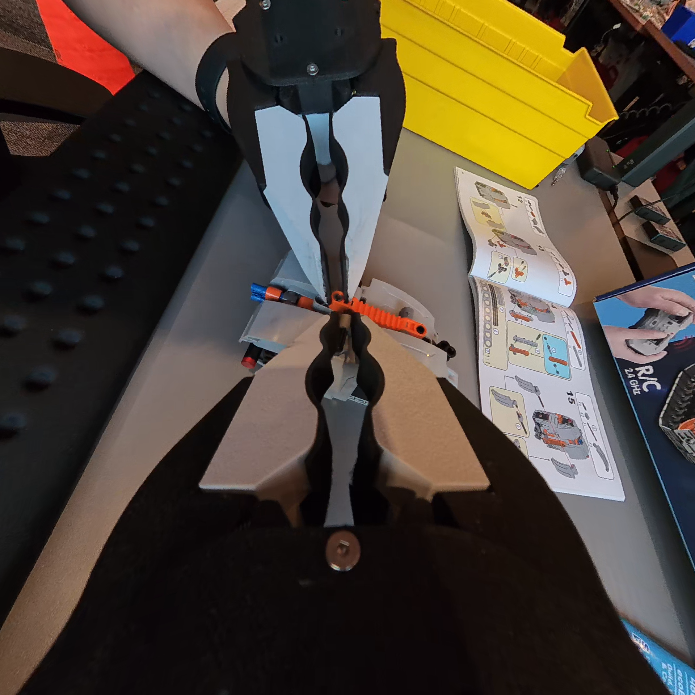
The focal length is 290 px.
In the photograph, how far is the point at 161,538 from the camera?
0.056m

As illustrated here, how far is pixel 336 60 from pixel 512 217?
11.81 inches

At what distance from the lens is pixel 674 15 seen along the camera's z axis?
1726mm

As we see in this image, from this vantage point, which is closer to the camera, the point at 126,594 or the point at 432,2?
the point at 126,594

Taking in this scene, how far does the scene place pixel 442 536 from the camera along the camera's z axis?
0.170 ft

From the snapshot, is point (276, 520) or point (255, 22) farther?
point (255, 22)

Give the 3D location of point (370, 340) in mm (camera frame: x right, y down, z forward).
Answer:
(9, -3, 115)

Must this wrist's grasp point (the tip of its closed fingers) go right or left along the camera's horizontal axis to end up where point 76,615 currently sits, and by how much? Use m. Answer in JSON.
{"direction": "left", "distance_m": 0.041}

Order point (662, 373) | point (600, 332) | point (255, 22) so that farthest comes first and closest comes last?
point (600, 332) > point (662, 373) > point (255, 22)

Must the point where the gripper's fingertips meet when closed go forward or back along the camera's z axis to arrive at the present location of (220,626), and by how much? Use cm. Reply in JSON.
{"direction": "back", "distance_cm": 11.1}

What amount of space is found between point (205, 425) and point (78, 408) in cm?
10.8

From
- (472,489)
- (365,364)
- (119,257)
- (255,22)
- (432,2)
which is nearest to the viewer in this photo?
(472,489)

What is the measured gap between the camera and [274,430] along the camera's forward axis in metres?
0.078

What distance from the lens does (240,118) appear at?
14.8cm

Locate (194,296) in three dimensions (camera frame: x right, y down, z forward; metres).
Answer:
(-0.103, -0.035, 0.197)

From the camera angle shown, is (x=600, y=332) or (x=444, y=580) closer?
(x=444, y=580)

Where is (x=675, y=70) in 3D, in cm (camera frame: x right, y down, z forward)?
(200.0, -168.5, 177.5)

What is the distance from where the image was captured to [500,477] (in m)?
0.066

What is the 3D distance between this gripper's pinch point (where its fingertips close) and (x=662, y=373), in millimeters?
277

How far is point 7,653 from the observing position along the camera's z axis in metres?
0.113

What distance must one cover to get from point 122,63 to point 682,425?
66.66 inches

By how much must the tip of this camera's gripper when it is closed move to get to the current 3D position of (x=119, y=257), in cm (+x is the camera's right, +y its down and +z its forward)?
(-13.3, -4.0, 1.9)

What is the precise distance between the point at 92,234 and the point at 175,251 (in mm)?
43

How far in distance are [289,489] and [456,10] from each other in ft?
2.057

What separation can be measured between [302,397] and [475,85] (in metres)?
0.411

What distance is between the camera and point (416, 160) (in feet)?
1.158

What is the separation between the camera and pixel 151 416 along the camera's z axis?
0.526 ft
